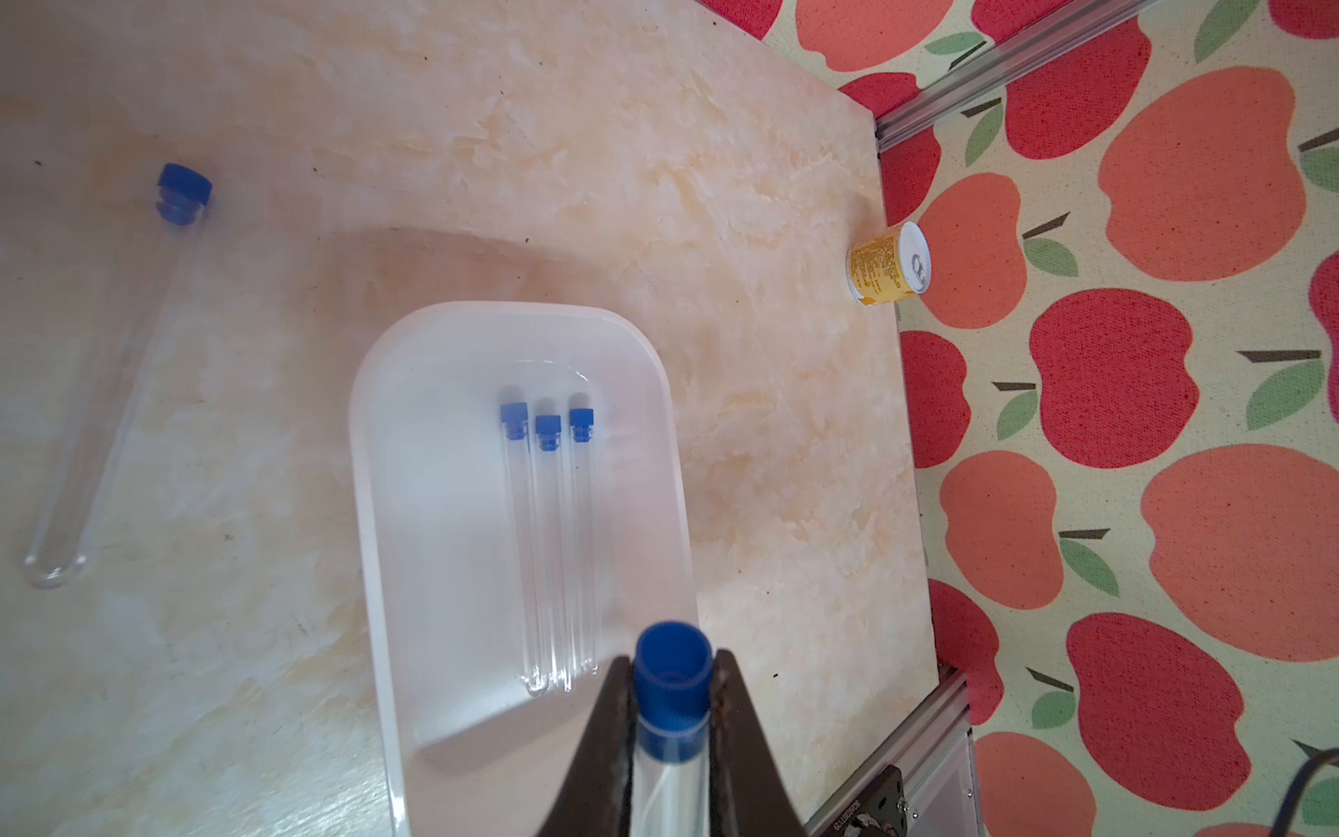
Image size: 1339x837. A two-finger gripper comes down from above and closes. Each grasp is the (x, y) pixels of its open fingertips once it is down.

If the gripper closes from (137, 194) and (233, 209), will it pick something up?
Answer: Yes

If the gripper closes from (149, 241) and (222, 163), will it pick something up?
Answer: No

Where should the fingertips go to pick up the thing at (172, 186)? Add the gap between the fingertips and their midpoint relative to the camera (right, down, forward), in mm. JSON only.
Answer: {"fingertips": [[125, 183], [243, 218]], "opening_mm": 37, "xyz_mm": [-208, -86, 205]}

